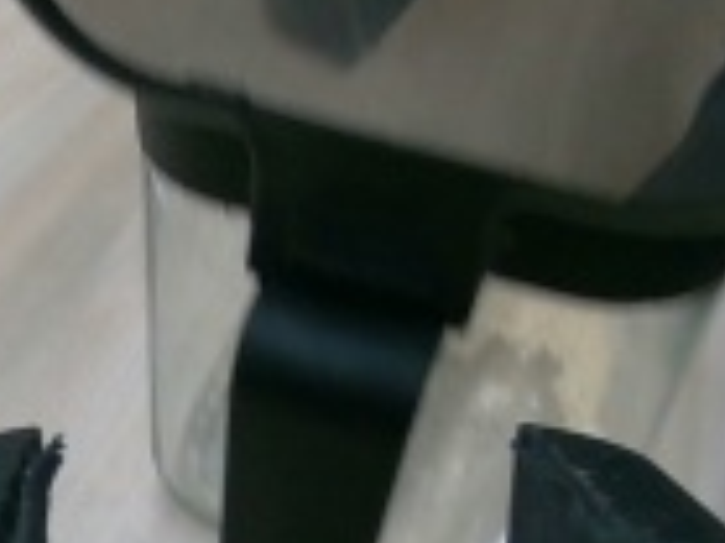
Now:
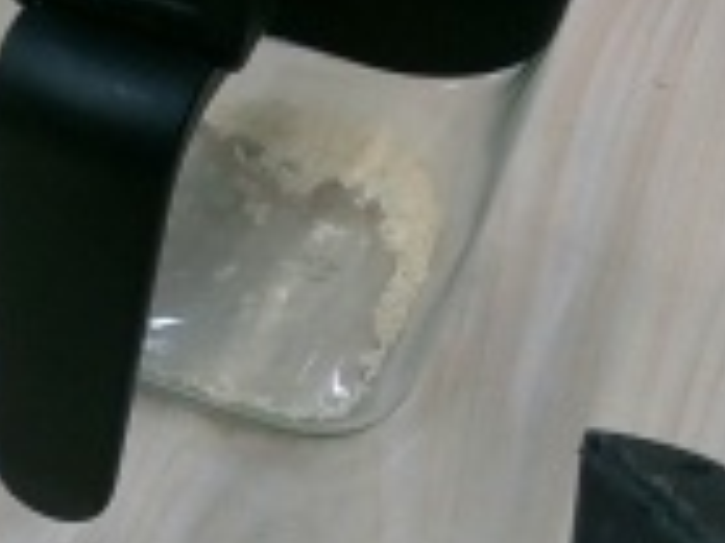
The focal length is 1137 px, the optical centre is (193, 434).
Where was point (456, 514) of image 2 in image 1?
out of view
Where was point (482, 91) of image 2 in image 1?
[678, 308]
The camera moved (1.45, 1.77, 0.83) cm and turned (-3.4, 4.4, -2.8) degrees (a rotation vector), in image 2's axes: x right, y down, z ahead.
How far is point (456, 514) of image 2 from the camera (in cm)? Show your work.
Match in image 1: out of view, so can't triangulate
Depth by eye ≈ 16.6 cm
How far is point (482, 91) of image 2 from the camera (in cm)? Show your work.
Match in image 1: (678, 308)
Lens distortion: small
Without the rotation = (678, 308) rotated by (3.4, -4.4, 2.8) degrees = (588, 265)
Parallax in y = 265 - 91 = 174 px
Pixels from centre = 265 - 434 = -169 px
Depth = (focal length × move down - pixels from centre × move ahead) / parallax = (1137 × 1.77 - (-169) × 0.83) / 174 = (2012.49 - (-140.27)) / 174 = 2152.76 / 174 = 12.4 cm
